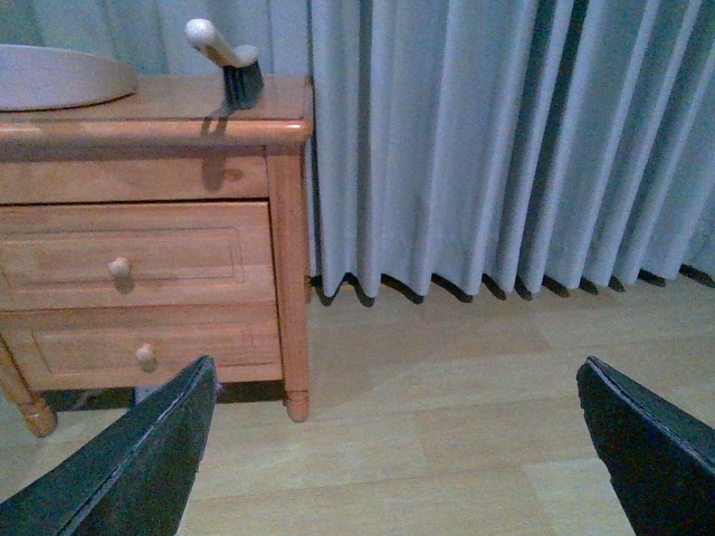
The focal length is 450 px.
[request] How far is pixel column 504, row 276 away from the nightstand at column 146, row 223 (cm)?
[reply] Around 76.8 centimetres.
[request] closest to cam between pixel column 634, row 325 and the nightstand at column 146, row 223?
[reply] The nightstand at column 146, row 223.
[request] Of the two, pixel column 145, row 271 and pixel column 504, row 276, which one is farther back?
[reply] Pixel column 504, row 276.
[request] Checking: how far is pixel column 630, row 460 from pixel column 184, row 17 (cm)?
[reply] Around 86.1 centimetres.
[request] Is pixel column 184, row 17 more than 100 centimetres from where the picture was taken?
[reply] No.
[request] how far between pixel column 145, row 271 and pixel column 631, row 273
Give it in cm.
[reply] Around 105.0 centimetres.
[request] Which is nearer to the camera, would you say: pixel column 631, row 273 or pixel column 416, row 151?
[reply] Pixel column 416, row 151.
